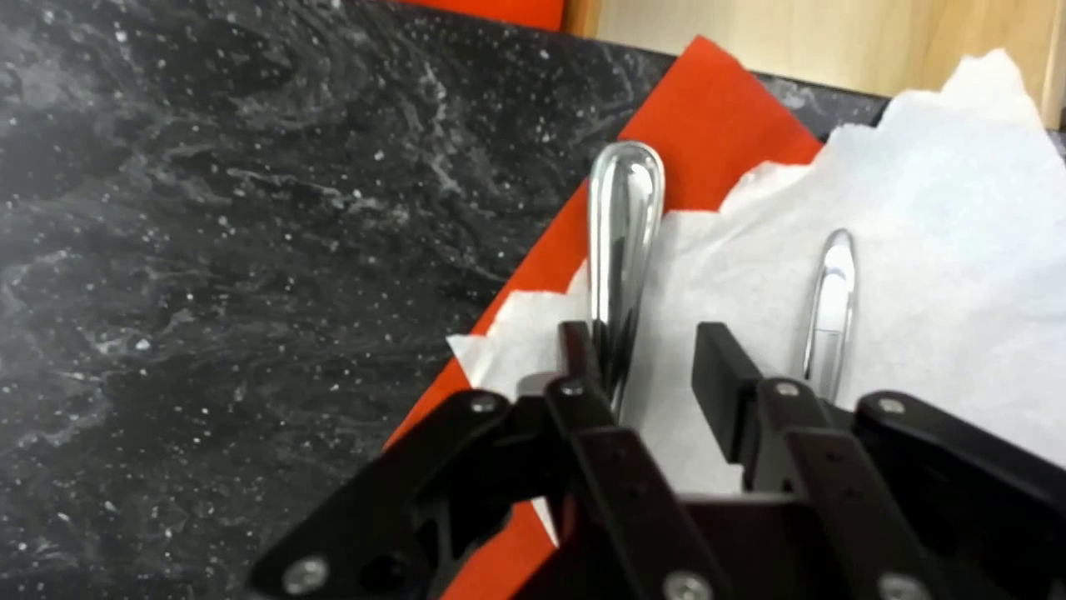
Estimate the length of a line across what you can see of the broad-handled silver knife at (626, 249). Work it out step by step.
Physical span ~ 6.6 cm
Edges: (626, 141), (626, 375)
Apparent span = 375 - 141 = 234 px
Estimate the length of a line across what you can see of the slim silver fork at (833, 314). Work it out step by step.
Physical span ~ 1.3 cm
Edges: (811, 311), (852, 317)
Apparent span = sqrt((852 - 811)**2 + (317 - 311)**2) = 41 px
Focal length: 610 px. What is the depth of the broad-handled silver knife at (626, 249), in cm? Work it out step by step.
Distance from the camera = focal length * physical span / apparent span = 610 * 6.6 / 234 = 17.2 cm
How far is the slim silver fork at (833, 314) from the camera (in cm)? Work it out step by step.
Distance from the camera = focal length * physical span / apparent span = 610 * 1.3 / 41 = 19.3 cm
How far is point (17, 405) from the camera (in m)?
0.16
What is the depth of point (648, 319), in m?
0.18
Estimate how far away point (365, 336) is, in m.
0.17
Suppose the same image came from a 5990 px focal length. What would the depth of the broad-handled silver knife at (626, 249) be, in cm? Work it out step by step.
Distance from the camera = focal length * physical span / apparent span = 5990 * 6.6 / 234 = 168.9 cm
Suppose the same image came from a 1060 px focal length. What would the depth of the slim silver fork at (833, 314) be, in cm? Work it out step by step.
Distance from the camera = focal length * physical span / apparent span = 1060 * 1.3 / 41 = 33.6 cm
